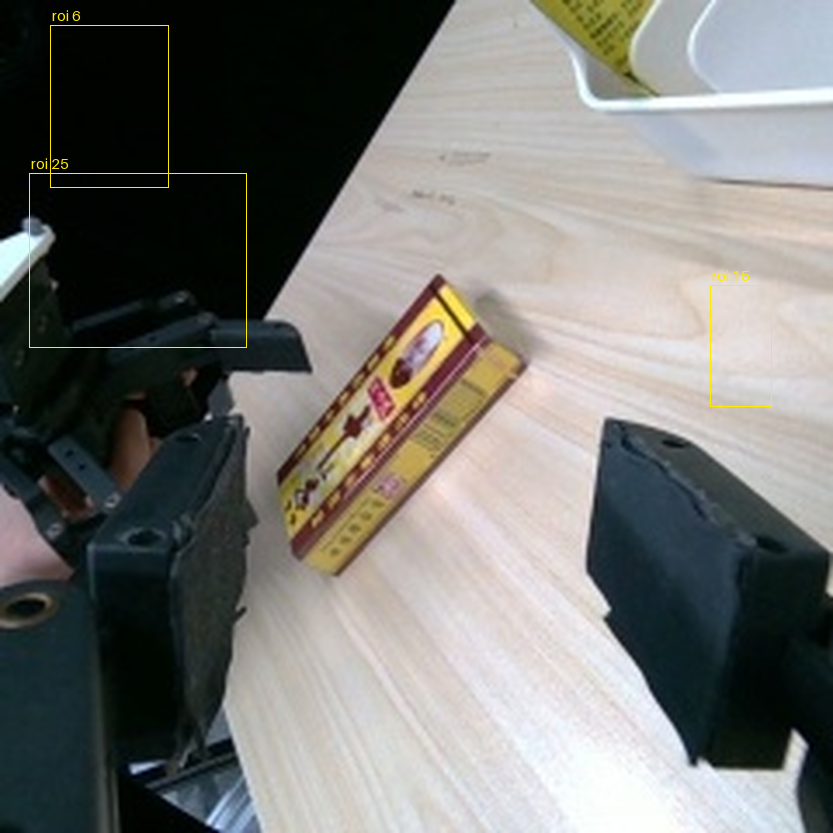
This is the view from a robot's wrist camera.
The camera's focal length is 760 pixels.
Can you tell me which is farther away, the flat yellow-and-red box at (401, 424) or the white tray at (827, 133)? The flat yellow-and-red box is the farther one.
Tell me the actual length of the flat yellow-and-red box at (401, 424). It's about 11.9 cm long.
